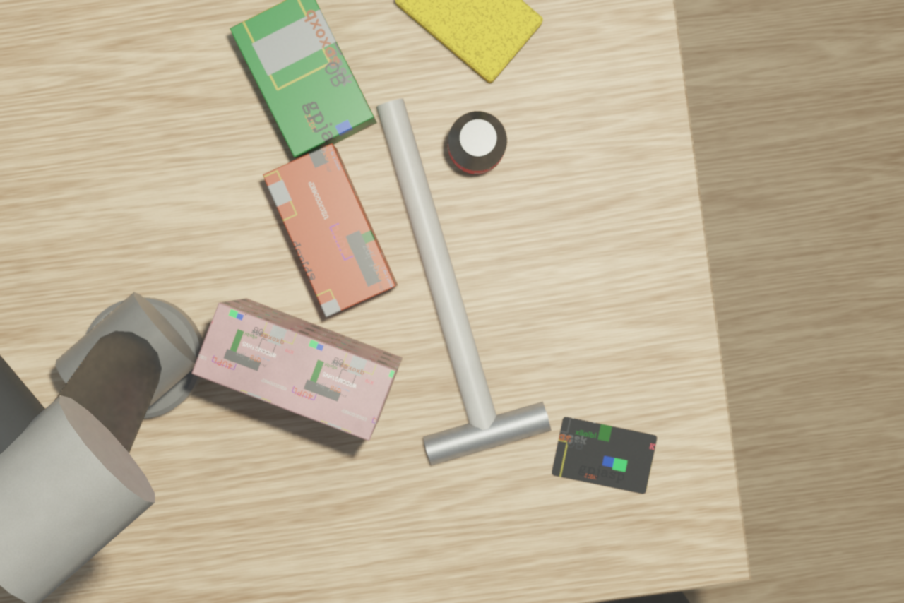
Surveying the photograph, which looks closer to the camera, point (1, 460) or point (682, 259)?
point (1, 460)

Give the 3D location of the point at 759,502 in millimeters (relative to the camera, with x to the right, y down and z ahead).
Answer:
(402, 263, 2546)

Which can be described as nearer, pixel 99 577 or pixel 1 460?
pixel 1 460

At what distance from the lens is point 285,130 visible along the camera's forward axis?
165.2 cm

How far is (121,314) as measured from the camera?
1599 mm

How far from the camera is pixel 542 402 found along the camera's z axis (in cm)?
171.0

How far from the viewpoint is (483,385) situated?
1.705 metres

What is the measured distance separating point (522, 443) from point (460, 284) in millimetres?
152

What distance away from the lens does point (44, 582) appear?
1.079 m

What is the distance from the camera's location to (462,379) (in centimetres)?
170.4

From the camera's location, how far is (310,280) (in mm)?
1653

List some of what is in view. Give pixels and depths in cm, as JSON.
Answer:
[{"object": "box", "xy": [330, 229], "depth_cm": 165.2}]

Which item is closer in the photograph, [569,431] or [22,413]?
[22,413]

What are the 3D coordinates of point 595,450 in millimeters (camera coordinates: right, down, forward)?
(128, 133, 1728)

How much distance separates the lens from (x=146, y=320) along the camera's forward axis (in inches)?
62.45

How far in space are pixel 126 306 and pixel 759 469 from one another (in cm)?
117.7

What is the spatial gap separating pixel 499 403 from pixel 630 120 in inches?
10.87

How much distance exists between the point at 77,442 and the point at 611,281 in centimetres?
75.5
